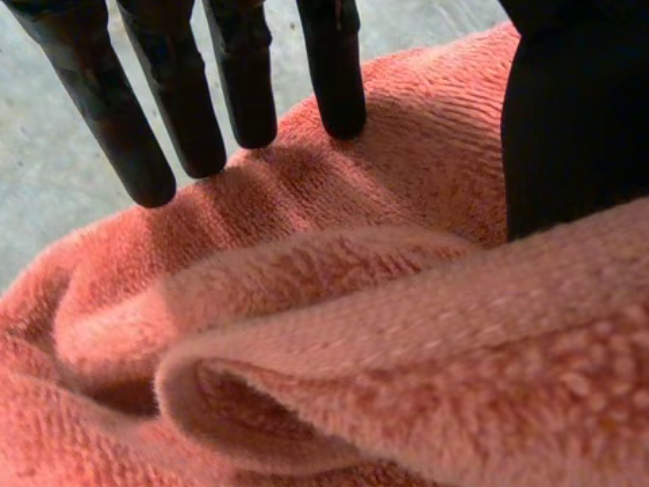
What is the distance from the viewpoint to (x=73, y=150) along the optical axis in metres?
0.447

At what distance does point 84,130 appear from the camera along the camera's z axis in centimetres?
44.9

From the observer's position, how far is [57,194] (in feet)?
1.459

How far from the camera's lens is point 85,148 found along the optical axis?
44.9 cm

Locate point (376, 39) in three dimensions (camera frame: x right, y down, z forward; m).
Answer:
(0.048, -0.185, 0.494)

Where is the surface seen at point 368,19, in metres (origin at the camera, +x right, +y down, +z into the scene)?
(0.040, -0.203, 0.493)

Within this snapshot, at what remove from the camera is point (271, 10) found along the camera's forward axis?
477 millimetres

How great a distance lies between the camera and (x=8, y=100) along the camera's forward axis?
439 millimetres

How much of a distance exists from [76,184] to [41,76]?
0.091 m

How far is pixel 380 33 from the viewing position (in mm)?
495

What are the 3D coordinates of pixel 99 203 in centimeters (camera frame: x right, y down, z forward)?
(-18.9, -3.3, 45.1)

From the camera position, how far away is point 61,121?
0.446 metres

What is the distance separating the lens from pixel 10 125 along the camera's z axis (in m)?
0.439
